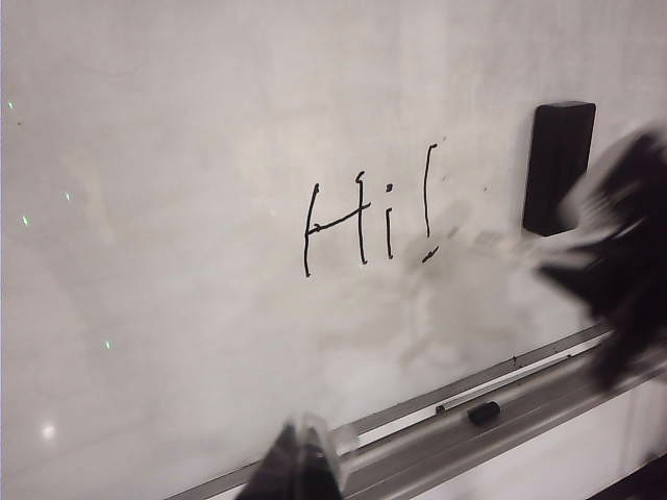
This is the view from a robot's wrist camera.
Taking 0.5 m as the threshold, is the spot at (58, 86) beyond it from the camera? no
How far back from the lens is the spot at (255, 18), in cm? The spot at (255, 18) sits about 30.2 cm away.
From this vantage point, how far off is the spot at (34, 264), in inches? The camera is 11.8 in from the spot at (34, 264).
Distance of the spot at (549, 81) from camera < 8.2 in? no
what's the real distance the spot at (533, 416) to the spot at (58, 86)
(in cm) 52.3 cm or so.
